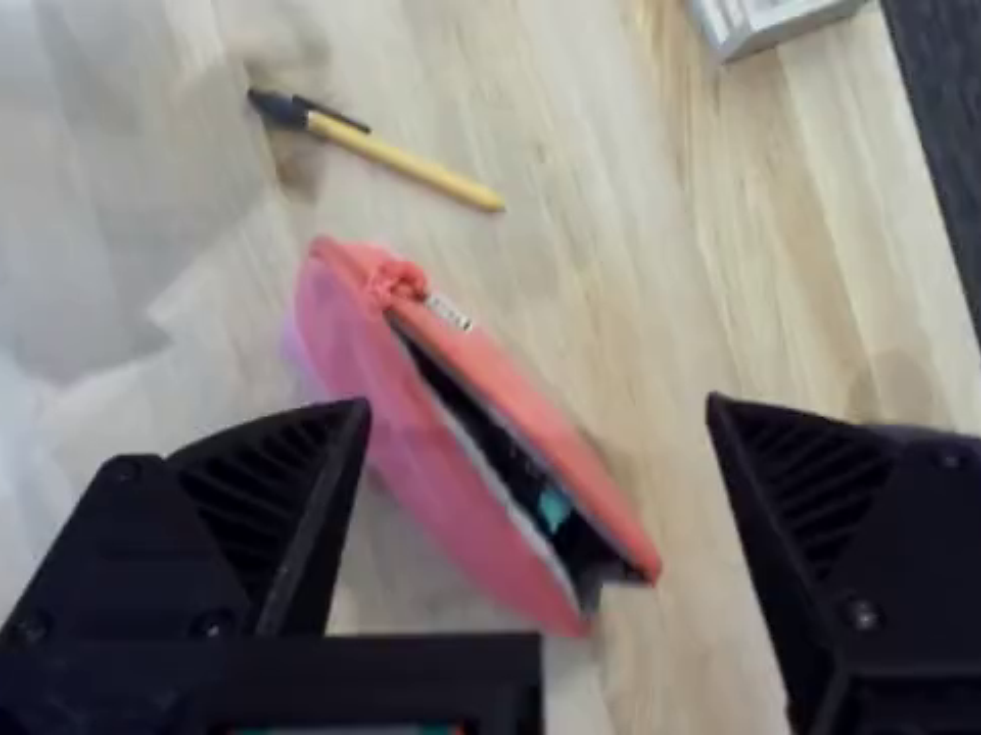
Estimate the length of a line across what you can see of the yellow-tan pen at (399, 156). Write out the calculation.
Physical size ≈ 14.2 cm
Edge pixels: (251, 94), (501, 199)
Apparent size = √((501 - 251)² + (199 - 94)²) = 271 px
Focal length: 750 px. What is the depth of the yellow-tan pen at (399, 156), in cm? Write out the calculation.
Distance from the camera = focal length × physical size / apparent size = 750 × 14.2 / 271 = 39.3 cm
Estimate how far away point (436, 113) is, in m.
0.423
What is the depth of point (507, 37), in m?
0.436
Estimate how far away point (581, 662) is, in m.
0.422
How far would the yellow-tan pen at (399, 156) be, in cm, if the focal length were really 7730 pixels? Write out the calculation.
Distance from the camera = focal length × physical size / apparent size = 7730 × 14.2 / 271 = 405.0 cm
